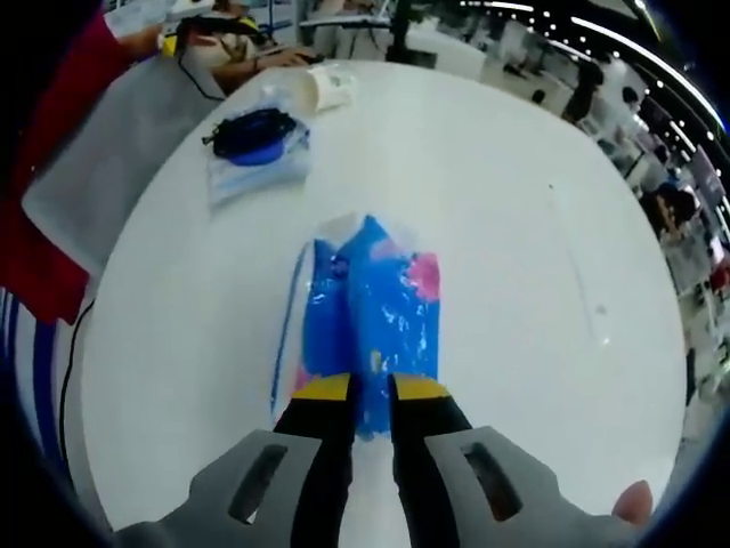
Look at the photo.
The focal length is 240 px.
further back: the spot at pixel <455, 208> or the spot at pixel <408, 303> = spot at pixel <455, 208>
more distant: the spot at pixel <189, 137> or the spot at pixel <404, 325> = spot at pixel <189, 137>
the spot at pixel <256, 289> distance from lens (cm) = 17.1
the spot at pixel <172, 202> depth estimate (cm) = 20.7
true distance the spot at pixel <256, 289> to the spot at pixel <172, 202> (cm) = 17.7
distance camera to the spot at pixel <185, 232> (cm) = 19.0
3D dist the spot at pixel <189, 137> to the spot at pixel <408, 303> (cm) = 42.9
